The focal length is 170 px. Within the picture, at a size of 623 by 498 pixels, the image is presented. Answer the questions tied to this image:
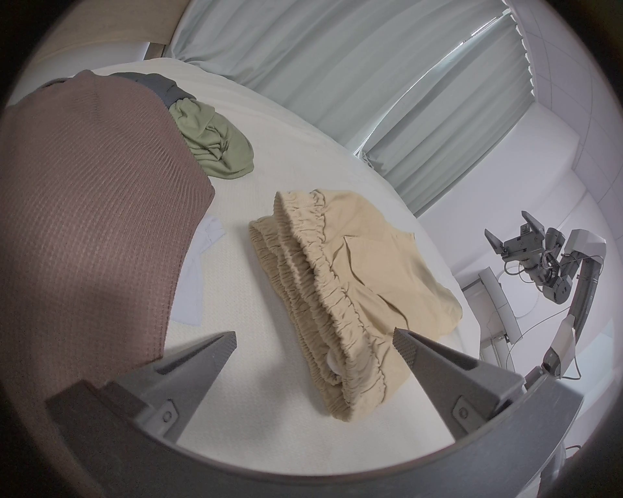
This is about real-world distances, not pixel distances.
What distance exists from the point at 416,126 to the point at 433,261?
46.30 inches

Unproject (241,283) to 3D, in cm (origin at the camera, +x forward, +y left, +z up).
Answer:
(11.3, 4.9, -2.4)

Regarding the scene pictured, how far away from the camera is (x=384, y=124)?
1035 millimetres

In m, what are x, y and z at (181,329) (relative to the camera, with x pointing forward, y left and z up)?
(0.071, 0.070, -0.043)

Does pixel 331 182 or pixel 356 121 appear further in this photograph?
pixel 356 121

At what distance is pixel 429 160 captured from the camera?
1335 mm

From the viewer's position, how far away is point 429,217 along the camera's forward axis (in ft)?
6.135

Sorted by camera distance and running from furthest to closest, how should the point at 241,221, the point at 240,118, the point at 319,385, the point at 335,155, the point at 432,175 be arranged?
1. the point at 432,175
2. the point at 335,155
3. the point at 240,118
4. the point at 241,221
5. the point at 319,385

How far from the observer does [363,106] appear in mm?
912

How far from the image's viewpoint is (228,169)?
15.5 cm

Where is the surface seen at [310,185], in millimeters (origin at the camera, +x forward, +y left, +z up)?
(270, 2, 106)

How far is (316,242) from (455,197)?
2.384m

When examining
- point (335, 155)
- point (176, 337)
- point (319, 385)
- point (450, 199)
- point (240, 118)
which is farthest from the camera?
point (450, 199)

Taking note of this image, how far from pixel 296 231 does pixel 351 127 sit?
1.321m

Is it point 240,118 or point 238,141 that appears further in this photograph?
point 240,118

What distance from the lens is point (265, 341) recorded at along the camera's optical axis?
98mm

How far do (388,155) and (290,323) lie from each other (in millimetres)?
1580

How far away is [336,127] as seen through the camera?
102.8 centimetres

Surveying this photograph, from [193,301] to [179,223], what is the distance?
47 mm

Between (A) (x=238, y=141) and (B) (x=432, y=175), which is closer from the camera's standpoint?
(A) (x=238, y=141)

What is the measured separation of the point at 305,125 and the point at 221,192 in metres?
0.815

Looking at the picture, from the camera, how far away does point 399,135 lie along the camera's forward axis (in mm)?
1085

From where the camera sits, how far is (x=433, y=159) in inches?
51.86
